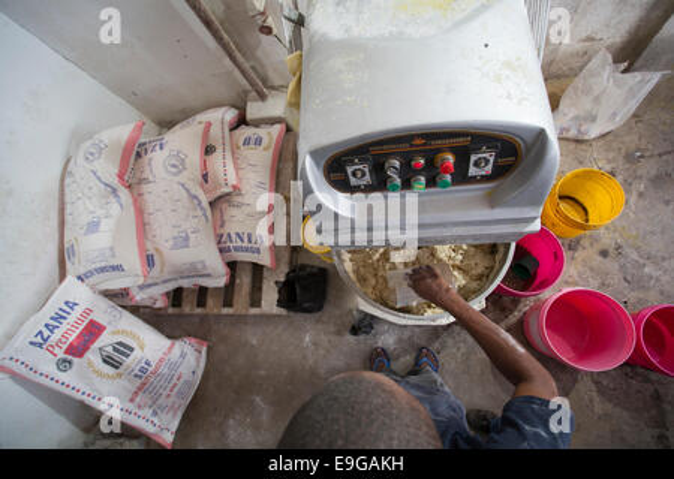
Q: Checking: how far is the yellow plastic bucket at <583, 202> from my camera right now (cm)? Reply in plain English.
A: Maybe 137 cm.
